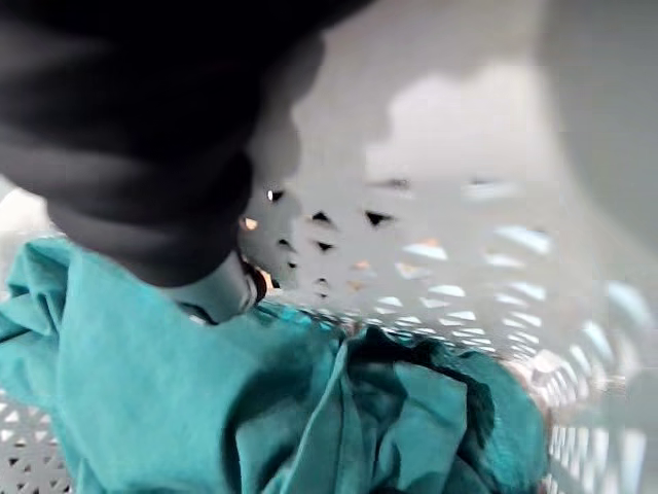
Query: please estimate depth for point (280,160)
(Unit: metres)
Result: 0.068 metres
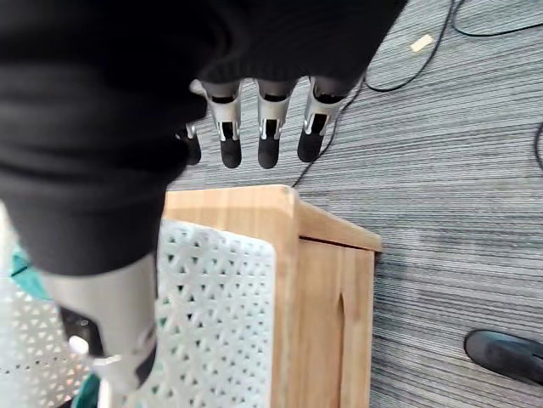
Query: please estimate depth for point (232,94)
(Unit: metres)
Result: 0.129 metres
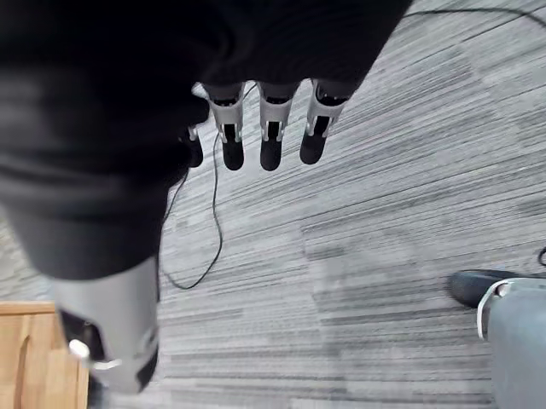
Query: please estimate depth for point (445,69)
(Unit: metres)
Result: 0.539 metres
